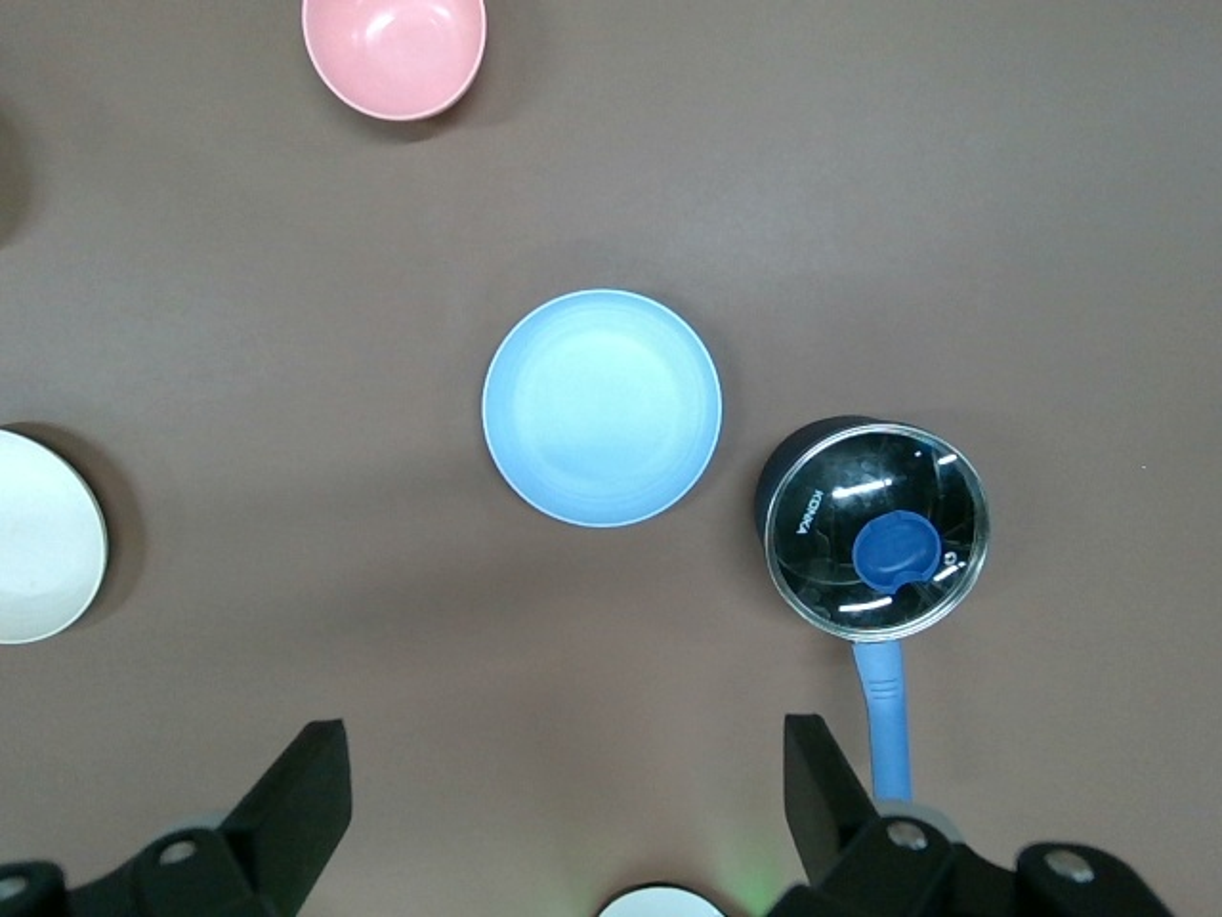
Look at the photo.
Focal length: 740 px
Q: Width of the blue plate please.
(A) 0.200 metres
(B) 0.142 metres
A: A
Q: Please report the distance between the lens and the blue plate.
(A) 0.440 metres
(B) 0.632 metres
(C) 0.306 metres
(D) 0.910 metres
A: B
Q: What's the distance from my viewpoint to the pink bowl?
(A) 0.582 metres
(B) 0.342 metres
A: A
